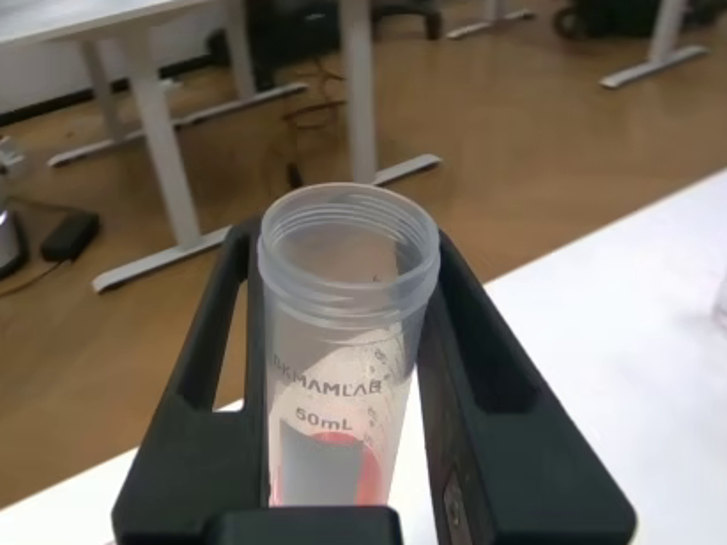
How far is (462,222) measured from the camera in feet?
5.639

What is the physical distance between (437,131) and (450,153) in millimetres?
186

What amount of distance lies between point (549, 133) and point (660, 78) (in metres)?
0.681

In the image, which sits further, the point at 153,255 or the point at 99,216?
the point at 99,216

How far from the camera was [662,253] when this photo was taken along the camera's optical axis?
423 millimetres

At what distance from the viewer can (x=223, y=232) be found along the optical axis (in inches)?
66.86

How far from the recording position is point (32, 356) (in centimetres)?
134.3

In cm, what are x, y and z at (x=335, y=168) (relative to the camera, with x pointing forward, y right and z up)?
(202.7, -10.3, 36.8)

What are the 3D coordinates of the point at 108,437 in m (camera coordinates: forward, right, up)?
(1.153, -0.537, -0.350)

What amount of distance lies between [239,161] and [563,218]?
113.6cm

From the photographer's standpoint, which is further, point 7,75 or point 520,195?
point 7,75

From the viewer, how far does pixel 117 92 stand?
2824mm

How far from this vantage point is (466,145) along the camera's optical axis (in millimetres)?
2092

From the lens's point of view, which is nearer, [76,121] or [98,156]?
[98,156]

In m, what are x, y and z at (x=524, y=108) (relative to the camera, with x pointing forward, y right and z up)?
(2.303, 0.619, 0.638)

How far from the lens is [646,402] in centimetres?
32.6

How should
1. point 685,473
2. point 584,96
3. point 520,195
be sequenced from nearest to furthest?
1. point 685,473
2. point 520,195
3. point 584,96

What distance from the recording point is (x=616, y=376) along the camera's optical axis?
13.38 inches

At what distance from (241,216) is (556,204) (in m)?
0.960

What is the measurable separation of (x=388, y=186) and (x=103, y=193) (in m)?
1.025

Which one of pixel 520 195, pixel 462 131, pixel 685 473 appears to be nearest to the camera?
pixel 685 473

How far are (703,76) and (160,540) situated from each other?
2840mm

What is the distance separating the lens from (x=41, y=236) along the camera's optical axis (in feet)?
5.804
